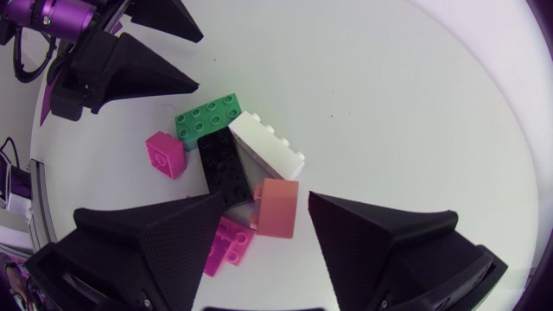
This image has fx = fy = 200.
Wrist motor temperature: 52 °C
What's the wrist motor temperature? 52 °C
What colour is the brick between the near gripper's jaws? It is a salmon-orange colour.
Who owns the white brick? I can't tell from the photo who owns the white brick.
What's the depth to the orange brick at x=276, y=207? Measured from the camera, the orange brick at x=276, y=207 is 10.8 cm away.
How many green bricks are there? Just one.
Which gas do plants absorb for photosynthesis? Carbon dioxide
